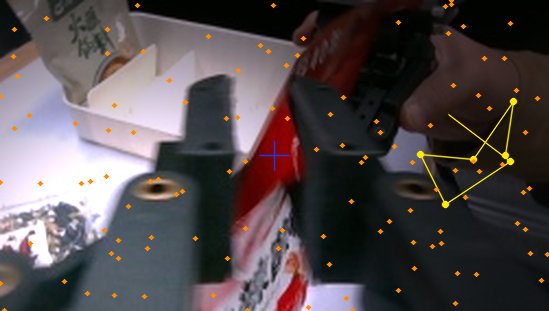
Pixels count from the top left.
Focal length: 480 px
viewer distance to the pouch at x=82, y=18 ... 44.9 cm
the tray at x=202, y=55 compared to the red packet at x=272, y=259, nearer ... the red packet
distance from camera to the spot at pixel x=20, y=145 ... 47.0 cm
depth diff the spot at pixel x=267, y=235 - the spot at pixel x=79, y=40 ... -33.5 cm
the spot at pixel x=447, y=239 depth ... 6.8 cm
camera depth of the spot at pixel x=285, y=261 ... 13.6 cm
